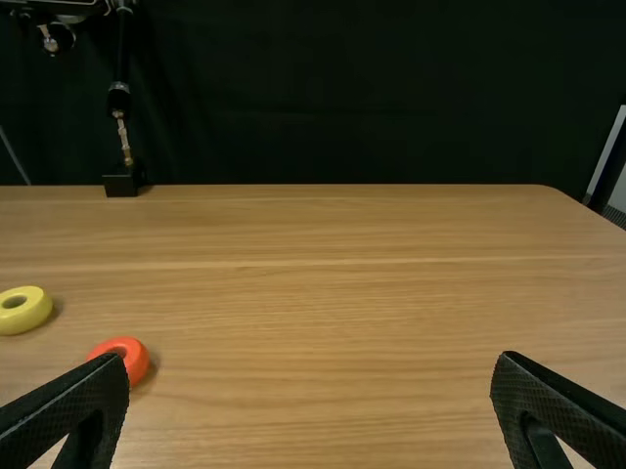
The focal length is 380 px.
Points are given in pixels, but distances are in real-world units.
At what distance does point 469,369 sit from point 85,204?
1.735 feet

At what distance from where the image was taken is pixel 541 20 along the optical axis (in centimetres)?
61.8

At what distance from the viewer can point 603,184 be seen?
2.450ft

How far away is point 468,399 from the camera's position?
27.4 cm

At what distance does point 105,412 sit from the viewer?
0.282ft

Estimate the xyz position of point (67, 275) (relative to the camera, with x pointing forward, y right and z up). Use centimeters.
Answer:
(39.3, -25.0, -4.1)

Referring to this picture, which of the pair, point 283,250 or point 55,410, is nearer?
point 55,410

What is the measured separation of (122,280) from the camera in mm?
387

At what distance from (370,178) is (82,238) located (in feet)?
1.645

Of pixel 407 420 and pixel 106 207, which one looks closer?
pixel 407 420

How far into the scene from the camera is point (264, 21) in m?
0.604

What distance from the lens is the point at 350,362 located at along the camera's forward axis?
302mm

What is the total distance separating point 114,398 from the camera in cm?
9.0

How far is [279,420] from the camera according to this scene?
10.08 inches

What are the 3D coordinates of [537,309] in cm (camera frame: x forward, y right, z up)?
(36.4, 22.3, -7.1)

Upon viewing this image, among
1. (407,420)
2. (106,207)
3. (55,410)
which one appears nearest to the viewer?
(55,410)

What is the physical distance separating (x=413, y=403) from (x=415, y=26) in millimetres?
586

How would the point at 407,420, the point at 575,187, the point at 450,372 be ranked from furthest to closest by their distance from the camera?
the point at 575,187
the point at 450,372
the point at 407,420

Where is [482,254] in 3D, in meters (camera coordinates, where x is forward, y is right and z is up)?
(0.448, 0.209, -0.022)

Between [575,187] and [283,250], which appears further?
[575,187]

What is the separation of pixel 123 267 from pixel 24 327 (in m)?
0.109

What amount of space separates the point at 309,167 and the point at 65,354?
52.2 cm

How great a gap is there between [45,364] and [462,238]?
45.3 centimetres
